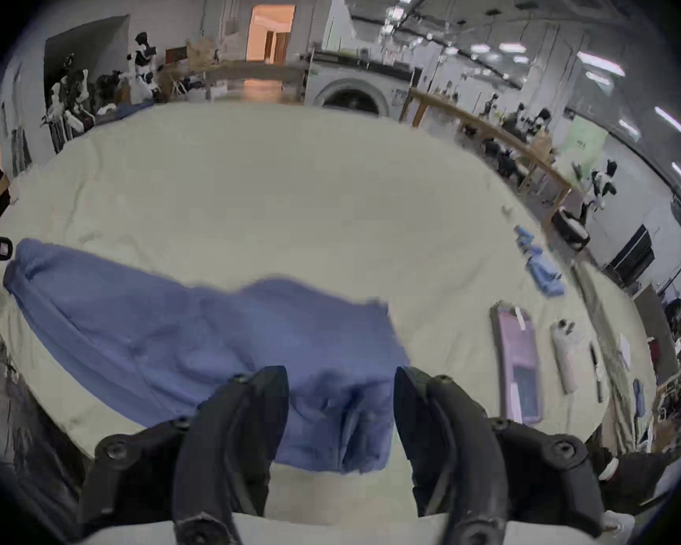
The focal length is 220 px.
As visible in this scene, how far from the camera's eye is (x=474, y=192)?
497 mm

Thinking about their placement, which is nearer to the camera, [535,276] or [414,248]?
[414,248]

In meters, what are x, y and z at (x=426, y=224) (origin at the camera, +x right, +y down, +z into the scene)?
(0.139, -0.078, 0.341)

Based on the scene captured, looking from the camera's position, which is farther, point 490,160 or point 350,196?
point 490,160

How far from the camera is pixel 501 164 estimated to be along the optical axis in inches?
114.05

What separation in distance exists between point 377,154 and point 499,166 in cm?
397.8

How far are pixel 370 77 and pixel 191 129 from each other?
40.39 inches

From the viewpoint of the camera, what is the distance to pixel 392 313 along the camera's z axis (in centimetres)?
22.8

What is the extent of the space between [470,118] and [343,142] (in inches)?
43.88

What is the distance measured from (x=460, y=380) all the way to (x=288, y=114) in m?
0.802

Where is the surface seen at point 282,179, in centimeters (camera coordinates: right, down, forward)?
(-9.4, -15.2, 33.7)

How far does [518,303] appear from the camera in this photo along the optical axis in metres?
0.284

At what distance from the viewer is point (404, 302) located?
9.41 inches

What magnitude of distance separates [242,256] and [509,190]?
35.03 inches

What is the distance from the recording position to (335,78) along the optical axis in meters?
0.955

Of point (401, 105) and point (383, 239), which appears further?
point (401, 105)

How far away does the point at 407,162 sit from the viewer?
49.2cm

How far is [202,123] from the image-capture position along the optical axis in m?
0.486

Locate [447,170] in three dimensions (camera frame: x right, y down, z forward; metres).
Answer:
(0.301, -0.287, 0.540)

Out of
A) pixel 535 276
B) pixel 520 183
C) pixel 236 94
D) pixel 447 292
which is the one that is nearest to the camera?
pixel 447 292

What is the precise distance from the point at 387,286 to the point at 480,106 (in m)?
7.334

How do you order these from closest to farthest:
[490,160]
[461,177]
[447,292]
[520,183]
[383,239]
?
[447,292] < [383,239] < [461,177] < [520,183] < [490,160]

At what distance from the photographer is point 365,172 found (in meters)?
0.403
